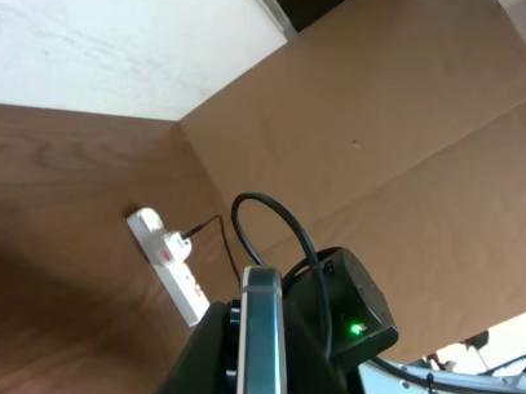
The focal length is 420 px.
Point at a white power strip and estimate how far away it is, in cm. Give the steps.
Pixel: (167, 248)
Edge pixels: (158, 273), (187, 254)
Apparent span = √((187 − 158)² + (273 − 254)²) = 35 px
Physical span ≈ 5.7 cm
Distance = focal length × physical span / apparent span = 420 × 5.7 / 35 = 68.4 cm
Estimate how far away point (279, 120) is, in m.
1.03
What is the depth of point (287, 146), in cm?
103.4
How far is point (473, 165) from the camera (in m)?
0.91
